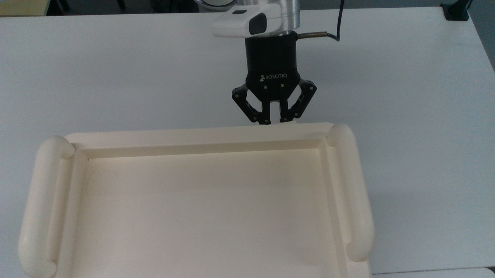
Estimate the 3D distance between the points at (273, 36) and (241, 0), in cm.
7.6
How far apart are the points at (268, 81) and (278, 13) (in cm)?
10.5
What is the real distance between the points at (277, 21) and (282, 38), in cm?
2.7
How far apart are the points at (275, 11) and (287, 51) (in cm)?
6.0
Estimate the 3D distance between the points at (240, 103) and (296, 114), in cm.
9.0
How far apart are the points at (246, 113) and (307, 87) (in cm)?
10.1
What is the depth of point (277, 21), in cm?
45.4
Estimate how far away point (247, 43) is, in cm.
49.7
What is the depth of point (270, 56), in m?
0.48
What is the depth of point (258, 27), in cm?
44.0
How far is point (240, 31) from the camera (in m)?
0.43
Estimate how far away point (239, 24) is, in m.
0.42
